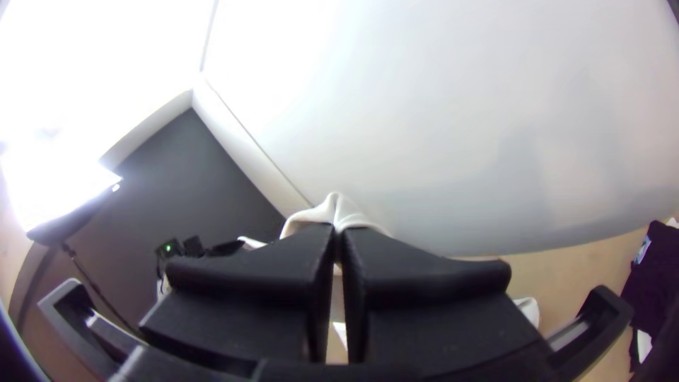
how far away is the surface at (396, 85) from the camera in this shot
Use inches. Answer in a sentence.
The surface at (396, 85) has a depth from the camera of 22.3in.
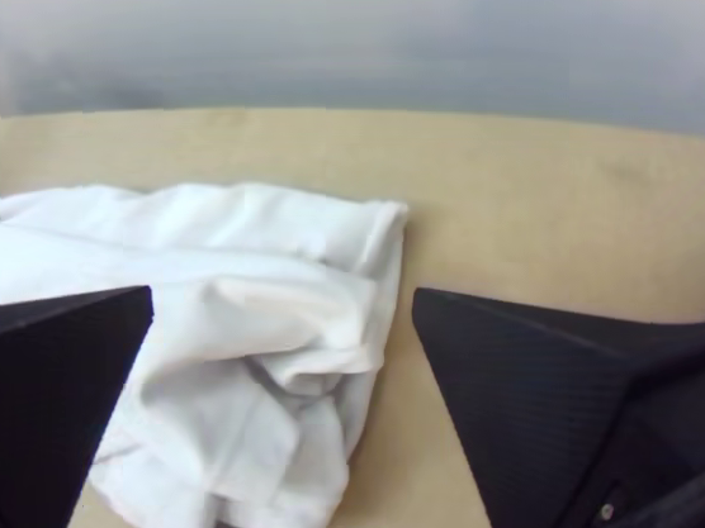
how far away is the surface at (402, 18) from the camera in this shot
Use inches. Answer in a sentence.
The surface at (402, 18) has a depth from the camera of 13.8in.
